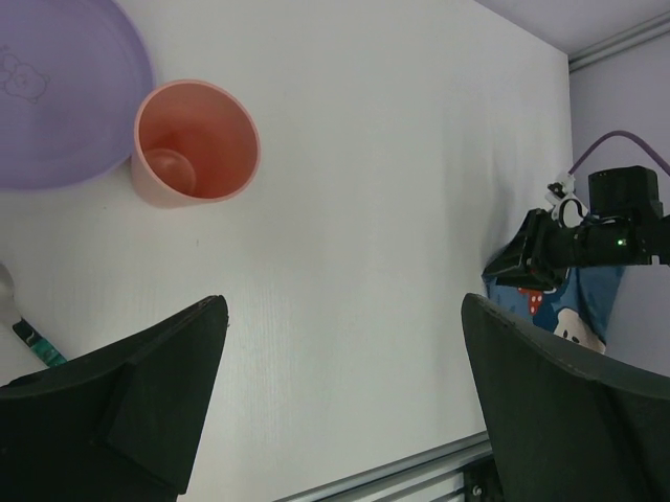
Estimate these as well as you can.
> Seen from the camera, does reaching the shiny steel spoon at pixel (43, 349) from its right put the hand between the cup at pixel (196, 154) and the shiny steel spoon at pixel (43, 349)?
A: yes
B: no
A
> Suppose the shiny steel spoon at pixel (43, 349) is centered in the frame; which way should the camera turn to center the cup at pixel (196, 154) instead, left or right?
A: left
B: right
B
